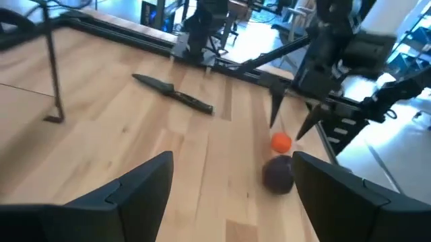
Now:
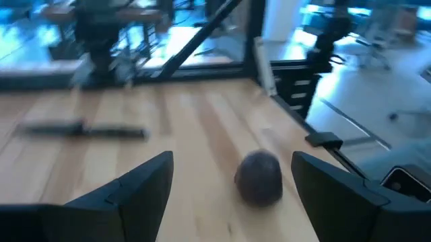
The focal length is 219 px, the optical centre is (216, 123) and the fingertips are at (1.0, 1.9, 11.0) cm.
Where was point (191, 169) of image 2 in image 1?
[235, 150]
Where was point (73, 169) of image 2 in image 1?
[161, 118]
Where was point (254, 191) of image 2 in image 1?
[273, 180]
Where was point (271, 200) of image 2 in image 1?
[282, 191]
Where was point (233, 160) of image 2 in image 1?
[266, 156]
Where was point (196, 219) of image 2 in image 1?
[229, 181]
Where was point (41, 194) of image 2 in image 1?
[139, 130]
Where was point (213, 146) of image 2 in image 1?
[255, 142]
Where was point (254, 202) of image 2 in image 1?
[270, 187]
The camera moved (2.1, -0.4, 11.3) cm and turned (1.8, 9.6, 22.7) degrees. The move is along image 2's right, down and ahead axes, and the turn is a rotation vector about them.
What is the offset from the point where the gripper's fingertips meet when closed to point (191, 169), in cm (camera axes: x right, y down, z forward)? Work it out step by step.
Match in image 1: (235, 150)
Lens distortion: small
With the camera's turn undone = (235, 150) rotated by (-1.8, -9.6, -22.7) degrees = (209, 154)
Shift in x = 209 - 191 = 18 px
Pixels from centre = 209 - 216 = -7 px
Depth = (focal length * move right - pixels from centre * move ahead) / shift = (219 * 2.1 - (-7) * 11.3) / 18 = (459.9 - (-79.1)) / 18 = 539 / 18 = 29.9 cm
Right of the camera = (x - centre x) * depth / focal length = (191 - 216) * 29.9 / 219 = -3.4 cm
Down from the camera = (y - centre y) * depth / focal length = (169 - 123) * 29.9 / 219 = 6.3 cm
From the fingertips = (right, down, depth) - fingertips = (-3.4, 6.3, 29.9) - (1.0, 1.9, 11.0) = (-4.4, 4.4, 18.9) cm
Between the fingers? no
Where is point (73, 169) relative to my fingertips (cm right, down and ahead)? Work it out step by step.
Match in image 1: (161, 118)
Lens distortion: small
With the camera's turn undone = (161, 118) rotated by (-1.8, -9.6, -22.7) degrees = (125, 155)
Shift in x = 125 - 73 = 52 px
Pixels from centre = 125 - 216 = -91 px
Depth = (focal length * move right - pixels from centre * move ahead) / shift = (219 * 2.1 - (-91) * 11.3) / 52 = (459.9 - (-1028.3)) / 52 = 1488.2 / 52 = 28.6 cm
Right of the camera ~ -18.9 cm
Down from the camera ~ 6.1 cm
From the fingertips = (right, down, depth) - fingertips = (-18.9, 6.1, 28.6) - (1.0, 1.9, 11.0) = (-19.9, 4.2, 17.6) cm
Between the fingers? no
